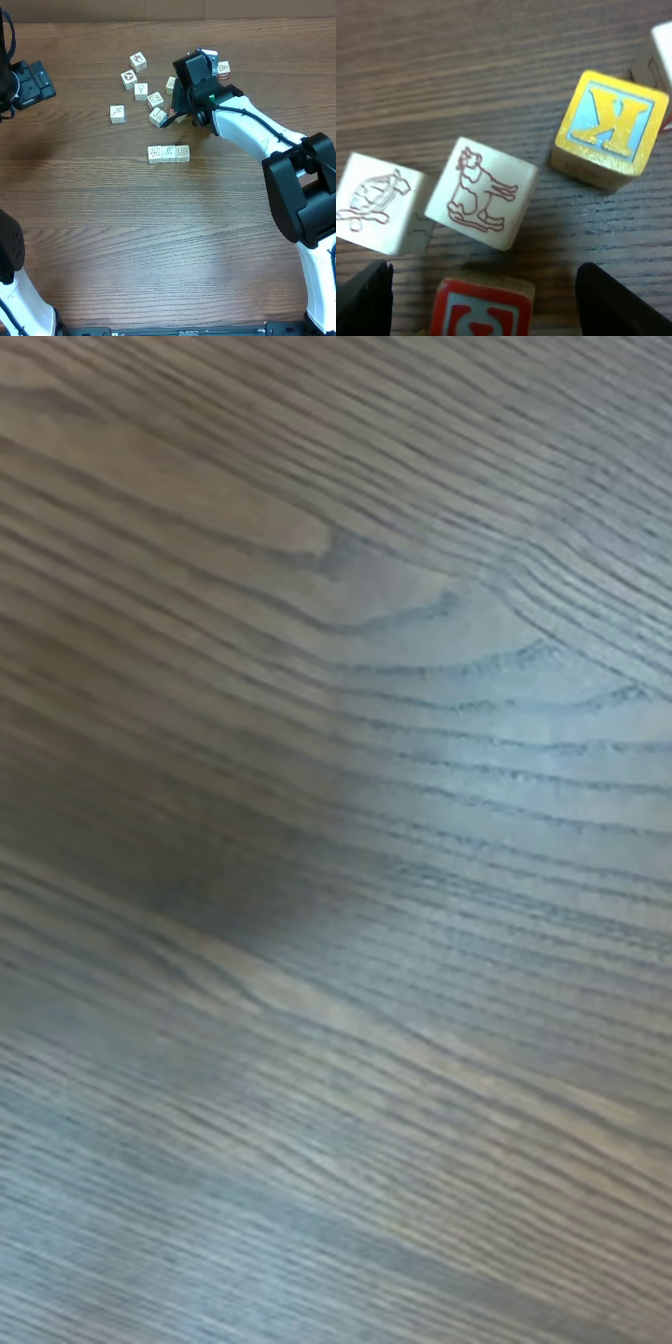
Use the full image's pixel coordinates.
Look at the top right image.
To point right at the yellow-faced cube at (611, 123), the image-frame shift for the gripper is up.
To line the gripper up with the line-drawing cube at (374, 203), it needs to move 4 cm to the left.
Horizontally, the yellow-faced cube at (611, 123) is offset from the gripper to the right.
